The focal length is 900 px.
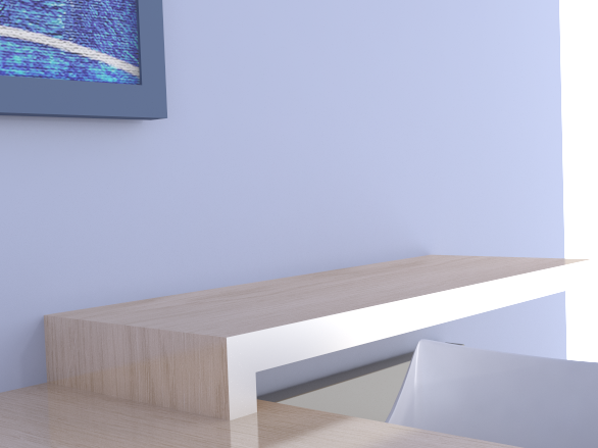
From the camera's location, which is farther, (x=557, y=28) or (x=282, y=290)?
(x=557, y=28)

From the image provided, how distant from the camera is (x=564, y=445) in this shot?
4.58 feet

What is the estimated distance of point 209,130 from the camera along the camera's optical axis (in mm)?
1919

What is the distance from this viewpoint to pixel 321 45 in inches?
87.1

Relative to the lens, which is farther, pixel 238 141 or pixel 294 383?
pixel 294 383

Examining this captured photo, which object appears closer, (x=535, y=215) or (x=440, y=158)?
(x=440, y=158)

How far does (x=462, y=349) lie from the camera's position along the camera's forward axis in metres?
1.50

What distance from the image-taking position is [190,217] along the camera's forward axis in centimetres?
188

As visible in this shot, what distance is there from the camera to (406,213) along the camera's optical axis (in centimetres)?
250

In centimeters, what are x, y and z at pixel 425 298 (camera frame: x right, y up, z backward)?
(24, -14, -171)

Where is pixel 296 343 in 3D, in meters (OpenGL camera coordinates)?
(0.00, -0.19, -1.43)

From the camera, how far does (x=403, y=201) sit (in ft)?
8.16

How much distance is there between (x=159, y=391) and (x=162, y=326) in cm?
10

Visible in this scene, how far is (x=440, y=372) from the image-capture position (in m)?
1.50

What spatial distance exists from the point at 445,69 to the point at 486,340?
843 millimetres

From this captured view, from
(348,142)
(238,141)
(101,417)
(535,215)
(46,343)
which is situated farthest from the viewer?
(535,215)

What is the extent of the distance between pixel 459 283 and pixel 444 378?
0.42m

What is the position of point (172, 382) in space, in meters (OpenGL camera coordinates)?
(-0.19, -0.24, -1.39)

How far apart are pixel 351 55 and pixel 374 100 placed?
142mm

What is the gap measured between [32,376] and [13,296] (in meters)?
0.15

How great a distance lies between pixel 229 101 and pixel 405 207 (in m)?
0.73

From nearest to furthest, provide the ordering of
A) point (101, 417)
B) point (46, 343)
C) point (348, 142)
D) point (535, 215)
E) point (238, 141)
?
point (101, 417), point (46, 343), point (238, 141), point (348, 142), point (535, 215)

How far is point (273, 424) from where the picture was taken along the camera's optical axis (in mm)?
1286
